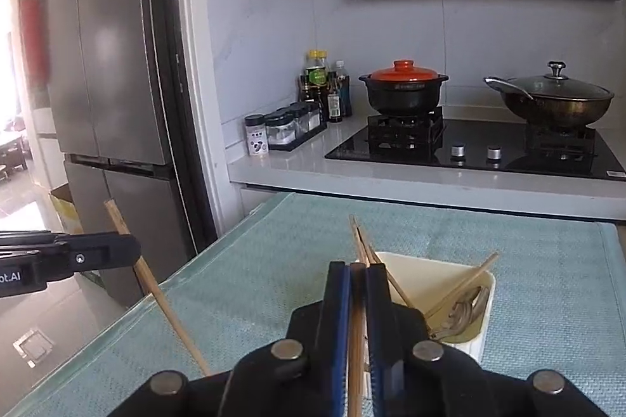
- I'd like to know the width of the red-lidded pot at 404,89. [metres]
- Roughly 0.20 m.
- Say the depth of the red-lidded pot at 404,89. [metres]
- Roughly 1.00 m from the viewpoint.
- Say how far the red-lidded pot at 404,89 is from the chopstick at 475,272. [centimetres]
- Straight line: 67 cm.
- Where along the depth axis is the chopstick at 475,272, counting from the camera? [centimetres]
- Close to 41 cm.
